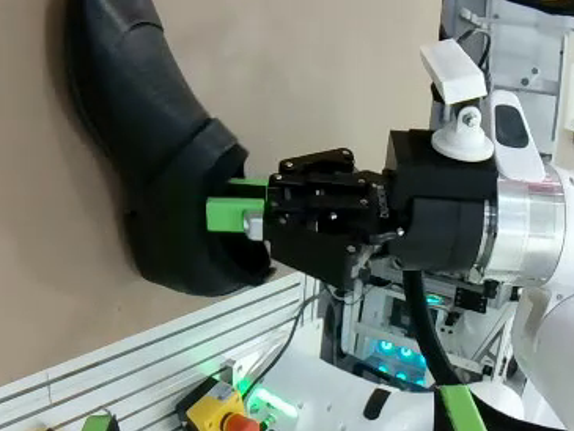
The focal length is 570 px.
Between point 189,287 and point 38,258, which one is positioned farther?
point 189,287

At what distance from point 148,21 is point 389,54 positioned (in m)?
0.455

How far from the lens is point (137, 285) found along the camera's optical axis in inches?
18.23

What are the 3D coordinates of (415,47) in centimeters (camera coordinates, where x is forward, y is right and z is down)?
(80.5, 18.9, -24.7)

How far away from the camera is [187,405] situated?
75.6 centimetres

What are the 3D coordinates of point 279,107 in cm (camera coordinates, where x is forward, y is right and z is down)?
(57.3, -0.8, -10.9)

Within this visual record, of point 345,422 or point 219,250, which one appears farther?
point 345,422

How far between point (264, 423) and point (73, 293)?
520 mm

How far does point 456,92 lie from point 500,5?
3795 mm

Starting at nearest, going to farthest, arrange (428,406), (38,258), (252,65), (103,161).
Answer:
(38,258), (103,161), (252,65), (428,406)

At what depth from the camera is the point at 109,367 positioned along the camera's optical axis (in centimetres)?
63.2

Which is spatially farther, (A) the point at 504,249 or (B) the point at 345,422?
(B) the point at 345,422

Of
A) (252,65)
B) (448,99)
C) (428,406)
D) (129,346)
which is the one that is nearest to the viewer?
(448,99)

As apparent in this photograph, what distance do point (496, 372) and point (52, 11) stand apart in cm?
263.5

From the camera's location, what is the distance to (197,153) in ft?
1.221

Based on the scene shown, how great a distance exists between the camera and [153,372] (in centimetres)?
69.4

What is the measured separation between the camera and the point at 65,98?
37.3cm

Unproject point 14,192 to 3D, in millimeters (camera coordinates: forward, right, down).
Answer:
(354, -182, -17)

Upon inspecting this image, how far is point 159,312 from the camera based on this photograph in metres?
0.492

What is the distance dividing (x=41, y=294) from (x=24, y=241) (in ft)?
0.145

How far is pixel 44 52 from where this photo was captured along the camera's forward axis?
1.147 feet

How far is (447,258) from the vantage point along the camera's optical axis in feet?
1.181

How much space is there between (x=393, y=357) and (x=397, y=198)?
2.695 m
